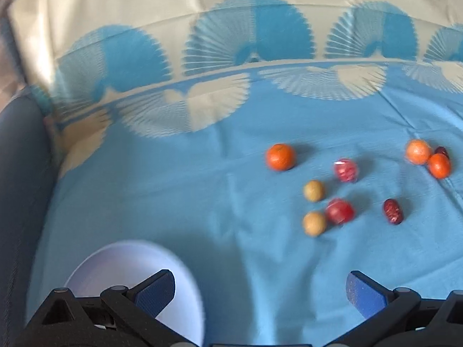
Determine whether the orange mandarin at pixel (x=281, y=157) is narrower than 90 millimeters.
Yes.
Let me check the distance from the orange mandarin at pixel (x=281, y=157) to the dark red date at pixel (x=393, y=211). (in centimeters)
About 15.8 centimeters apart.
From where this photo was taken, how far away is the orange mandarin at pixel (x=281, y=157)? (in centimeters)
It's 34.0 centimeters away.
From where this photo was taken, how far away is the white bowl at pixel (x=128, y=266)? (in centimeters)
Around 27.8 centimeters.
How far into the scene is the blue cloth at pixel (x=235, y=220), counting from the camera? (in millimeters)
I'd say 319 millimeters.
